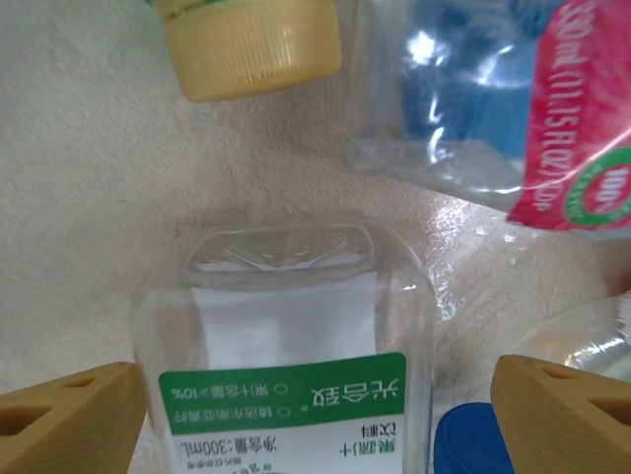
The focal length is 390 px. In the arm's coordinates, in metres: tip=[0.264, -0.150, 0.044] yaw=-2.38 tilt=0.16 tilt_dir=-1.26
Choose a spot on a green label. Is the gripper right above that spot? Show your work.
Green label: pixel (287, 375)
Spot straight below the gripper: (314, 374)
Error right in the picture ~ -0.007 m
Error up in the picture ~ 0.009 m
Picture right, in the arm's axes = (cos(yaw), sin(yaw)) = (cos(-2.38), sin(-2.38)) = (-0.724, -0.690)
Picture up, in the arm's axes = (-sin(yaw), cos(yaw)) = (0.690, -0.724)
Move = error right * picture right + error up * picture up = -0.007 * (-0.724, -0.690) + 0.009 * (0.690, -0.724) = (0.011, -0.002) m
Target = tip + move = (0.264, -0.150) + (0.011, -0.002) = (0.275, -0.152) m
Distance to move = sqrt(0.011**2 + (-0.002)**2) = 0.011 m
Lined up (within 0.02 m)? 0.011 < 0.02, so yes
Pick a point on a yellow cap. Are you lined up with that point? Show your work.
Yellow cap: pixel (251, 44)
Spot straight below the gripper: (314, 374)
Error right in the picture ~ -0.011 m
Error up in the picture ~ 0.071 m
Picture right, in the arm's axes = (cos(yaw), sin(yaw)) = (cos(-2.38), sin(-2.38)) = (-0.724, -0.690)
Picture up, in the arm's axes = (-sin(yaw), cos(yaw)) = (0.690, -0.724)
Move = error right * picture right + error up * picture up = -0.011 * (-0.724, -0.690) + 0.071 * (0.690, -0.724) = (0.057, -0.044) m
Target = tip + move = (0.264, -0.150) + (0.057, -0.044) = (0.321, -0.194) m
Distance to move = sqrt(0.057**2 + (-0.044)**2) = 0.072 m
Lined up (within 0.02 m)? 0.072 >= 0.02, so no
